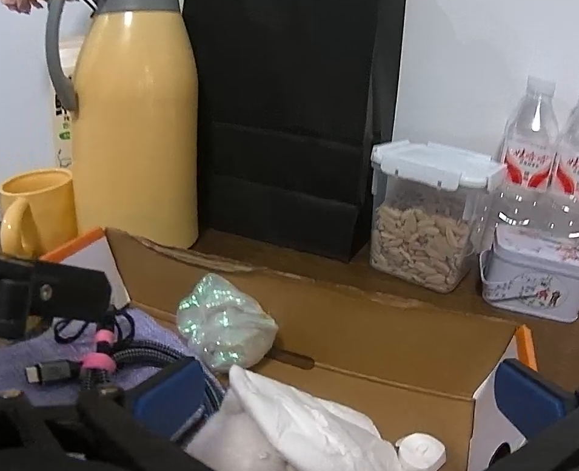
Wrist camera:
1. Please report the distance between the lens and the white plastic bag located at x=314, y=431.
0.182 m
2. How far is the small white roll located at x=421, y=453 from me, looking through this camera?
0.227 m
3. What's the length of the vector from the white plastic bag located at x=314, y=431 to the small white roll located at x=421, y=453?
0.087 m
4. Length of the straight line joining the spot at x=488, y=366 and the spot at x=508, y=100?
0.335 m
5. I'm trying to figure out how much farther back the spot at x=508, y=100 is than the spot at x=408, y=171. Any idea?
0.061 m
